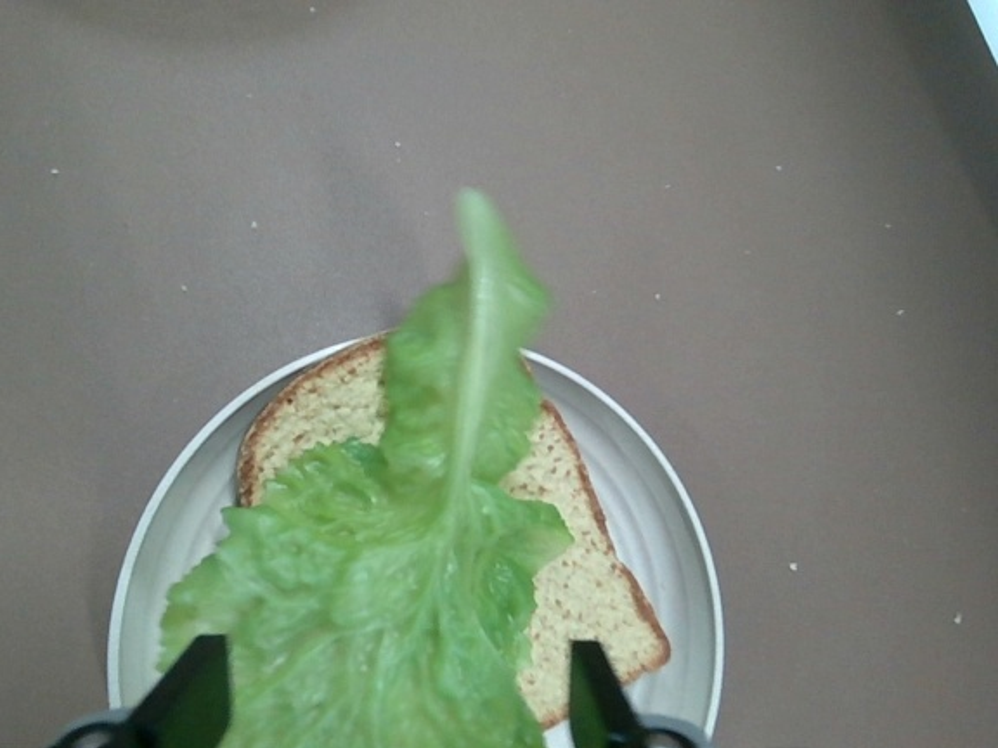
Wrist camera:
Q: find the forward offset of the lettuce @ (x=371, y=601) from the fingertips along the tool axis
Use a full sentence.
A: Along the gripper's pointing direction, the lettuce @ (x=371, y=601) lies ahead of the fingertips by 0.024 meters.
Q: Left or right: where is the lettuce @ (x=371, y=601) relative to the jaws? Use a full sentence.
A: From the hand's current position, the lettuce @ (x=371, y=601) is to the left.
